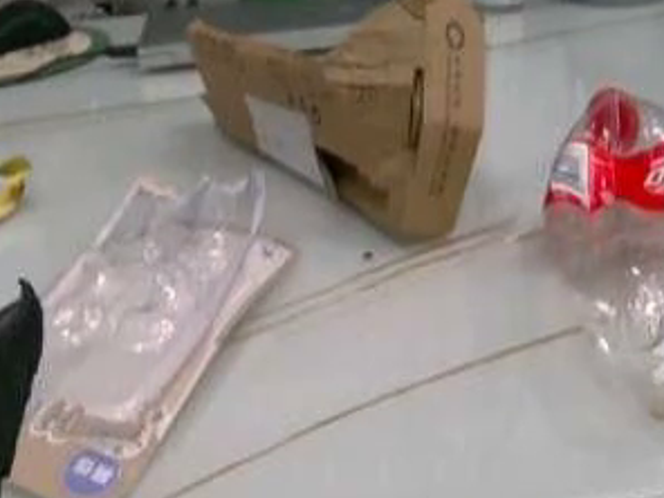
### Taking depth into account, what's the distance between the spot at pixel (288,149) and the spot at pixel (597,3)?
20 inches

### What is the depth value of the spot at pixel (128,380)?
12 inches

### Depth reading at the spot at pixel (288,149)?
19 inches

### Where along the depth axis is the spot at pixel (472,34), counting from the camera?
16 inches

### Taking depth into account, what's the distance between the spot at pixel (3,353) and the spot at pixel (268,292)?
11 inches

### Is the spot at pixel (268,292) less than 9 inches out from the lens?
no

